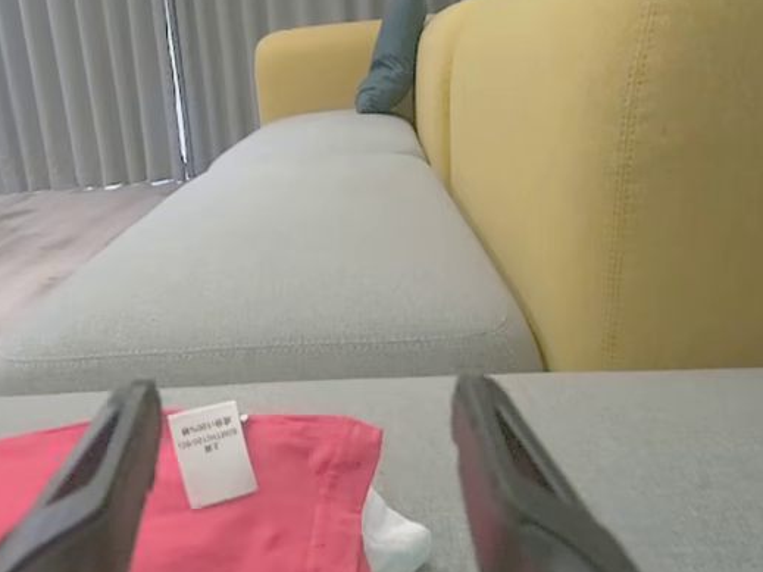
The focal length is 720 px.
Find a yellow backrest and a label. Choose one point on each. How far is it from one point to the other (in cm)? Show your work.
Yellow backrest: at (737, 84), depth ~ 50.5 cm
Label: at (208, 430), depth ~ 25.6 cm
Gap in the image plane ~ 40.4 cm
Depth gap = 50.5 - 25.6 = 24.9 cm
Total distance = sqrt(gap in the image plane**2 + depth gap**2) = sqrt(40.4**2 + 24.9**2) = 47.5 cm
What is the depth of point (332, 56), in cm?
276.3
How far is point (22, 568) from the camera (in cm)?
7.8
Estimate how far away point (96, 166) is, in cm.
395.3
